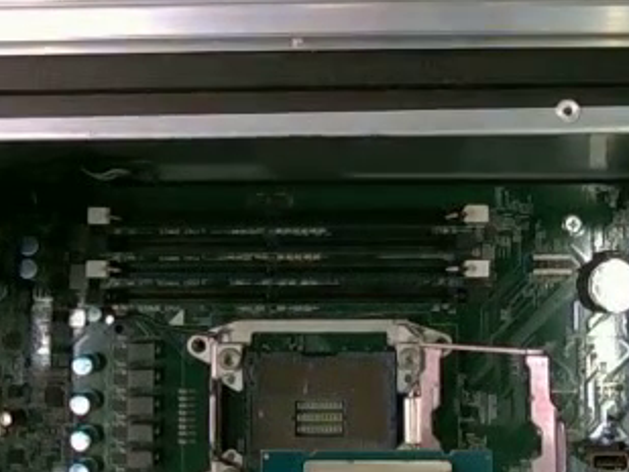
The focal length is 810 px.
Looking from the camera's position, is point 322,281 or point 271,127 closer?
point 271,127

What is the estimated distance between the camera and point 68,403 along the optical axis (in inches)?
12.54

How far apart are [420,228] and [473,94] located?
0.147 metres

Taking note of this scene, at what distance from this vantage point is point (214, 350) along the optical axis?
0.314 meters

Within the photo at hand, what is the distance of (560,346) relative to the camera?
1.026 ft

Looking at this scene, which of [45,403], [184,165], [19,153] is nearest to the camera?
[19,153]

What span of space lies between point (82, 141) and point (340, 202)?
153 millimetres

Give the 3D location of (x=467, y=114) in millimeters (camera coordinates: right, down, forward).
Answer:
(32, -26, 170)

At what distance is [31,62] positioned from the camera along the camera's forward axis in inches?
6.84

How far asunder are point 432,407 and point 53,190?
0.172 m

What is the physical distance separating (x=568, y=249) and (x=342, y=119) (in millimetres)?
175

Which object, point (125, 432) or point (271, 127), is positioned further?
point (125, 432)

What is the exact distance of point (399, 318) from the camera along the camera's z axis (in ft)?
1.032

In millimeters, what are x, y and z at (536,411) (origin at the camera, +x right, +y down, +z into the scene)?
(72, 57, 262)

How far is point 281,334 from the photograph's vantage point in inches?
12.44

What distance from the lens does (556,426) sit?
0.832ft

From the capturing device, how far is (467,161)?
0.931 ft

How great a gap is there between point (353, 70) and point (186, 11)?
7.78 inches

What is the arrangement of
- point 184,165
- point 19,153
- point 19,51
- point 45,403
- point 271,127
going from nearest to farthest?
1. point 271,127
2. point 19,153
3. point 184,165
4. point 45,403
5. point 19,51

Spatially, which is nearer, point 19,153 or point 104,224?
point 19,153

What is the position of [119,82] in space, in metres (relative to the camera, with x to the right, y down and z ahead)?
(-0.042, -0.033, 0.173)

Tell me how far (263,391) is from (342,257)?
0.198 feet

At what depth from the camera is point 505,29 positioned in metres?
0.341
